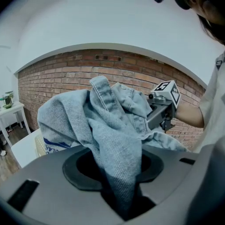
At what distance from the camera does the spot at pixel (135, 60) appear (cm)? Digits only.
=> 44.6
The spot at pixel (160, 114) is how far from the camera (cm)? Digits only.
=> 14.5
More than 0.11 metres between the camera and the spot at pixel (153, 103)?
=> yes
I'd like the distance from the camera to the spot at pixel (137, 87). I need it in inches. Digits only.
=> 20.4
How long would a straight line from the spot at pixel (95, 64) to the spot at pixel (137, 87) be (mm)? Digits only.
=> 419
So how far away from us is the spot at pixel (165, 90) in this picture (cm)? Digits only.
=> 15.5
